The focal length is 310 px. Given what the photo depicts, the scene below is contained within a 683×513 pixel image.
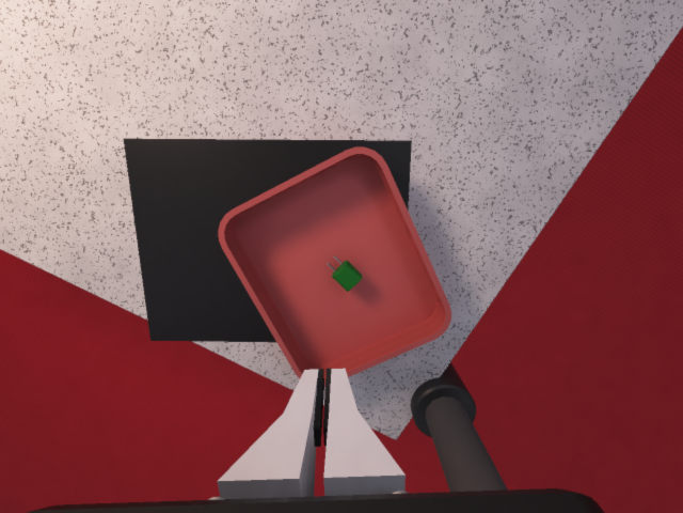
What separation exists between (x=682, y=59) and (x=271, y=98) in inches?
56.91

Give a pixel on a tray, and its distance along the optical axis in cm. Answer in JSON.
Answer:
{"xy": [300, 274], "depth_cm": 41.9}

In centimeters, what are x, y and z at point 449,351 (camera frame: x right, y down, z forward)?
(15.4, 13.4, 44.5)

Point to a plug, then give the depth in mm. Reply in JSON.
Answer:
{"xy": [346, 275], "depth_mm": 394}

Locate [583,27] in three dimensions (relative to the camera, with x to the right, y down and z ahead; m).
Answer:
(0.275, -0.260, 0.356)

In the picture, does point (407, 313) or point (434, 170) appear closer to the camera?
point (434, 170)

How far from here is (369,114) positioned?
1.241 feet

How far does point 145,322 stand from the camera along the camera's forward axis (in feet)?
4.112

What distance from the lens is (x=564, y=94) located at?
371 mm

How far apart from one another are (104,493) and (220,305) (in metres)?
1.708

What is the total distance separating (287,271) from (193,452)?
1413 millimetres

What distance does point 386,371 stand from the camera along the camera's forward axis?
0.453 metres

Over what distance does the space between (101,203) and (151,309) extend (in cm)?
15.2

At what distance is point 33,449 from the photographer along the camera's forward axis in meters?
1.393

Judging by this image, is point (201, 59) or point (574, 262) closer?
point (201, 59)

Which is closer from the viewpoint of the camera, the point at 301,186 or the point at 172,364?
the point at 301,186

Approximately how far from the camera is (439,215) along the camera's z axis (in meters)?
0.403

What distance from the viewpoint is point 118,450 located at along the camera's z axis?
1.388 m

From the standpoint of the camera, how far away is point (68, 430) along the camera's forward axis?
1368 millimetres
